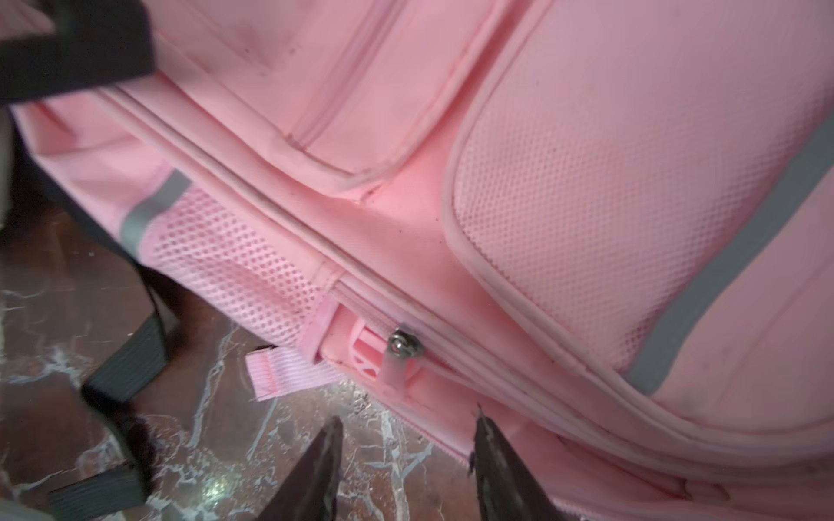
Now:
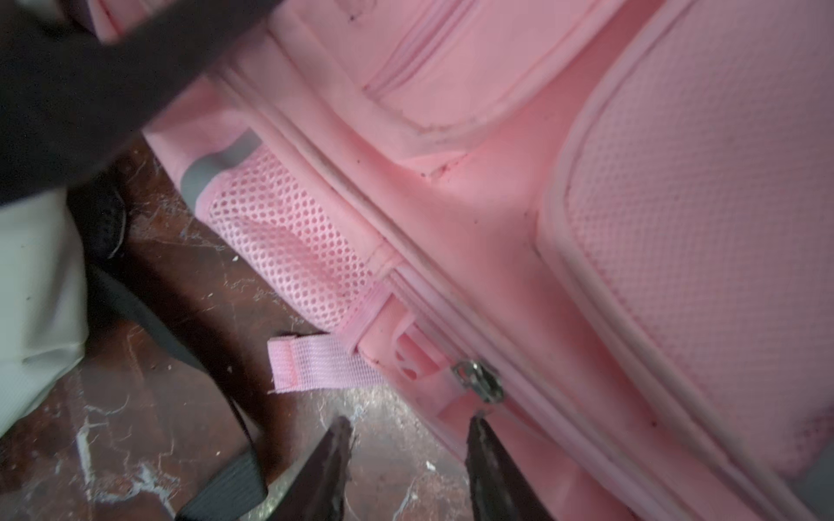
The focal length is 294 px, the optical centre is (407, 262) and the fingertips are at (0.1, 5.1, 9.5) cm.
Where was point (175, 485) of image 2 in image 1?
[87, 365]
